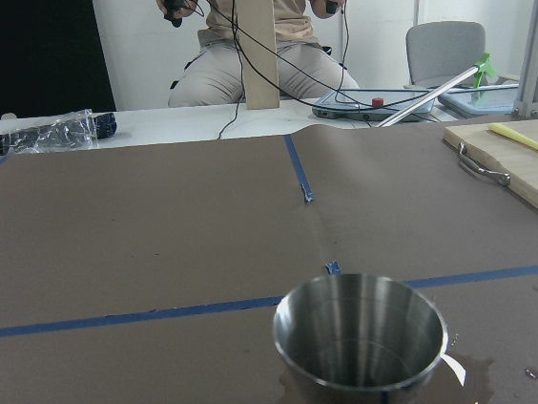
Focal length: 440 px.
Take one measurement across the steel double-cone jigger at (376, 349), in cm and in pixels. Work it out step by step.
Physical size ≈ 4.4 cm
Endpoints: (300, 388), (441, 317)
Size in pixels = sqrt((441 - 300)^2 + (388 - 317)^2) = 158 px
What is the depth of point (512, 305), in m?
0.306
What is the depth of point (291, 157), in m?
0.585
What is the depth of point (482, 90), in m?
1.213
